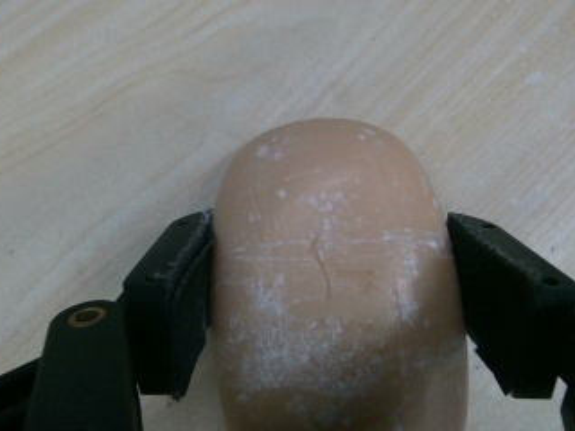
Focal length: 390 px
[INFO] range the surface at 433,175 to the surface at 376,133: 0.036 m
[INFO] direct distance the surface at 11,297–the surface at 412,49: 0.139 m
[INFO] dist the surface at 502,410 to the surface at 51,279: 0.125 m
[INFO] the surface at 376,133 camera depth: 0.089 m
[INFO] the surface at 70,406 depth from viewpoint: 0.050 m
